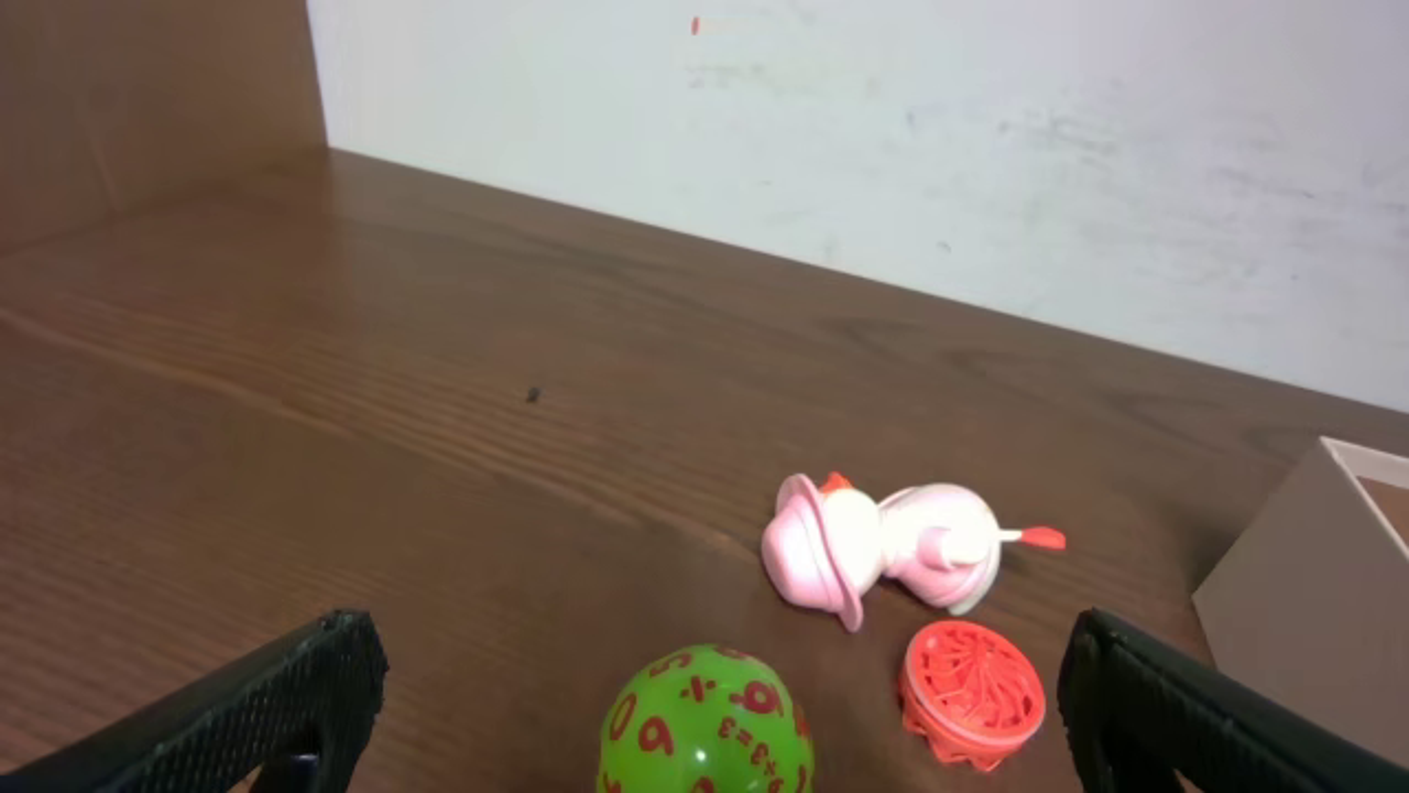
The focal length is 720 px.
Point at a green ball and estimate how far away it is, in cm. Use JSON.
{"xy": [707, 734], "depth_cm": 19.2}
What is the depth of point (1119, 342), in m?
0.58
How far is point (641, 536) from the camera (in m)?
0.34
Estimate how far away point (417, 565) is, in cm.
30.4
